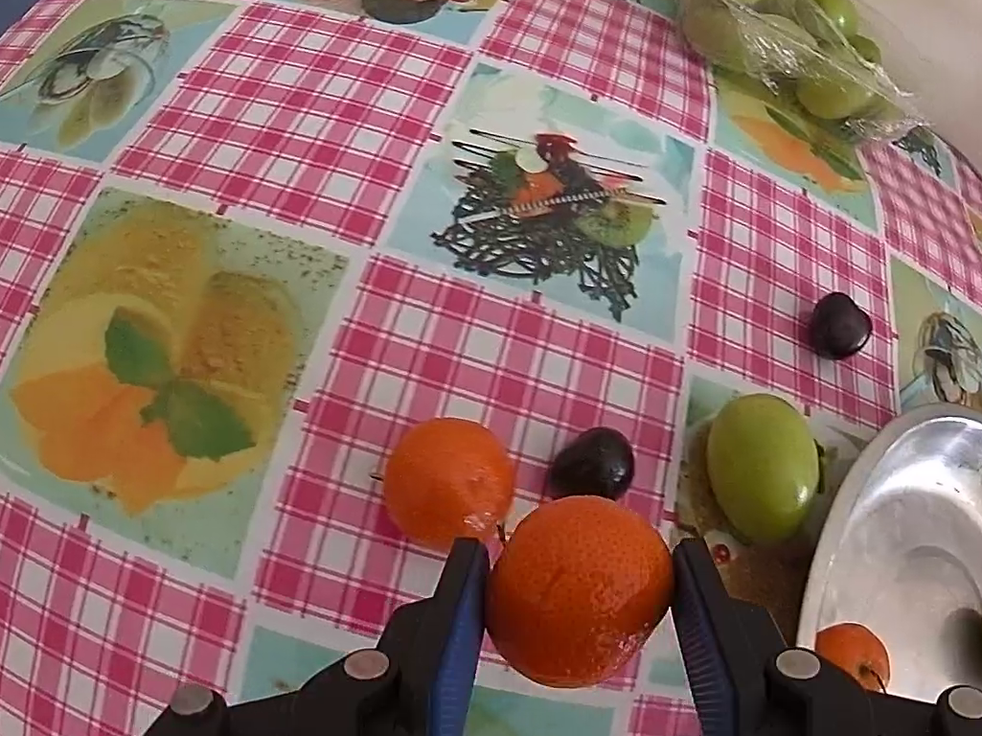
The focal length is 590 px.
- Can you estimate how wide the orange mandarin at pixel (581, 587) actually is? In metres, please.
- 0.032 metres
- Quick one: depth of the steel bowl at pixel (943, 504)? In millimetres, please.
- 249 millimetres
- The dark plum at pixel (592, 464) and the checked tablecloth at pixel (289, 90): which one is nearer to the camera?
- the dark plum
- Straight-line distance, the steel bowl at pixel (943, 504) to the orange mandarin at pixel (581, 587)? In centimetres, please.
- 23.6 centimetres
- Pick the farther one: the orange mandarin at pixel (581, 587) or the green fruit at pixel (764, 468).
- the green fruit
